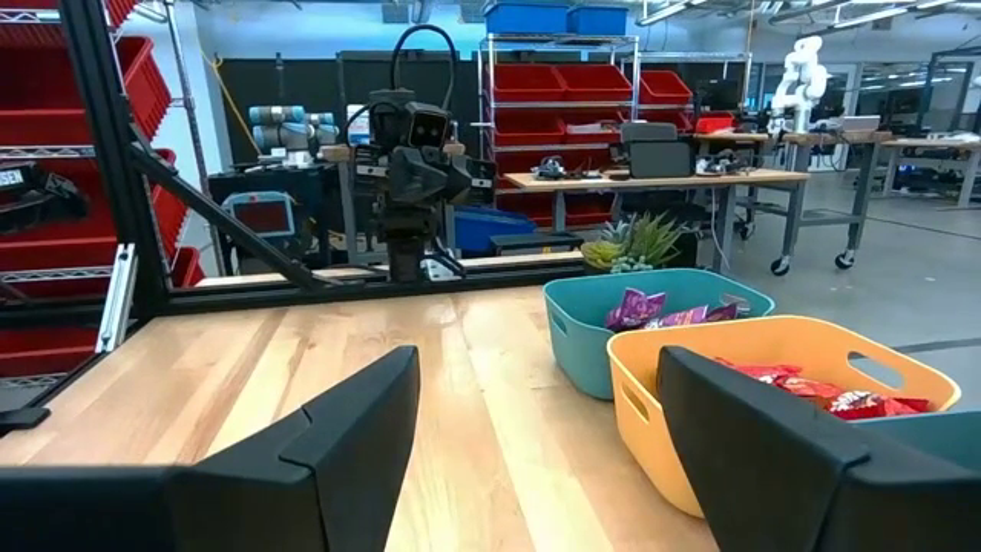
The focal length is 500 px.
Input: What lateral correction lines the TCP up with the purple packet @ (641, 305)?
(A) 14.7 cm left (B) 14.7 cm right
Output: B
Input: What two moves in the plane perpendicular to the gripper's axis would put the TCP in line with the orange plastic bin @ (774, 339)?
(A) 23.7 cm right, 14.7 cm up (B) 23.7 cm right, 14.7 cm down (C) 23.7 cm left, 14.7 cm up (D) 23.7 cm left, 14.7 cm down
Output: B
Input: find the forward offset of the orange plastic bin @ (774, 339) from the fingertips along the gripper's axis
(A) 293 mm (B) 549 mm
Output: A
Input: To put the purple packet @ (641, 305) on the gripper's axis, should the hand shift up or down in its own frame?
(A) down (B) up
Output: A
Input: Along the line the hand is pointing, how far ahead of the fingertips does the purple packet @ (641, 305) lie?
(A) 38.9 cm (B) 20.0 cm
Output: A
